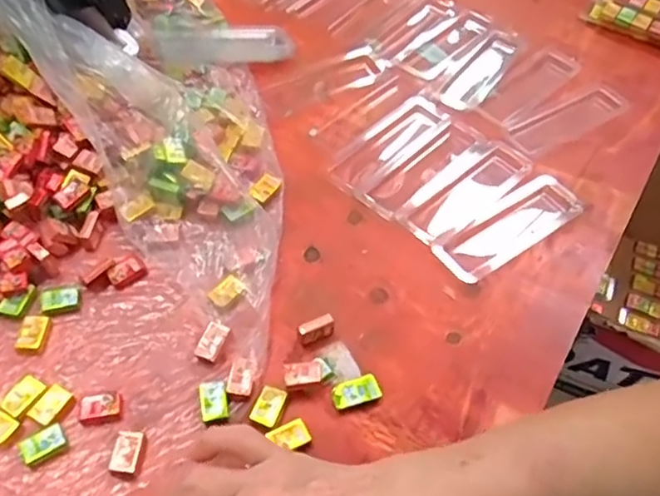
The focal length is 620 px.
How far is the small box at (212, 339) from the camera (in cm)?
42.9
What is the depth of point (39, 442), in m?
0.383
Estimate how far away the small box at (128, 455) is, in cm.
38.7
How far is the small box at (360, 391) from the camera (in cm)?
41.8
